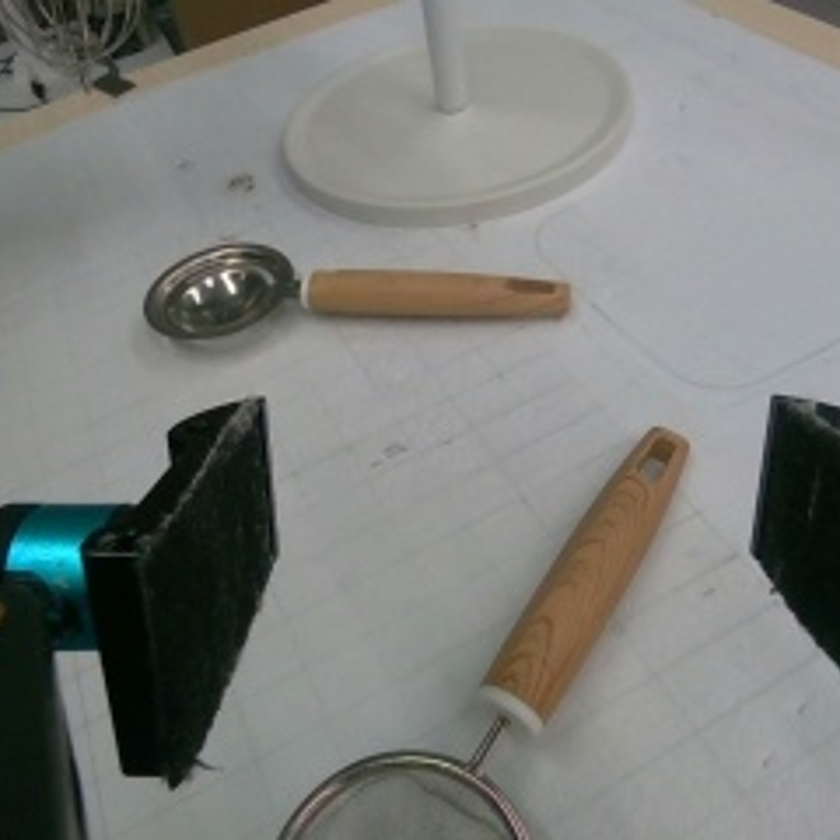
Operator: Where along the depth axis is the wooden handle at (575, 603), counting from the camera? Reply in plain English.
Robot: It's 226 mm away.
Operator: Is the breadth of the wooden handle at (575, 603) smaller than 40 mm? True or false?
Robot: true
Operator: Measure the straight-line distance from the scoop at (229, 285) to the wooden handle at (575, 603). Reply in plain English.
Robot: 242 mm or so.
